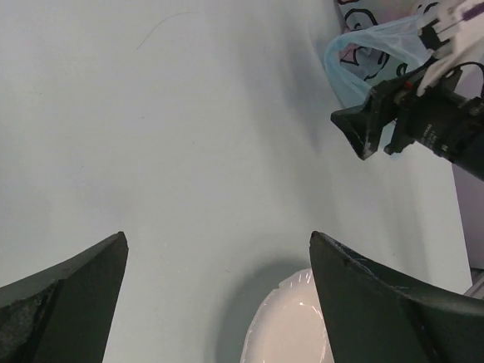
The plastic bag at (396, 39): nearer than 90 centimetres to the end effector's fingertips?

yes

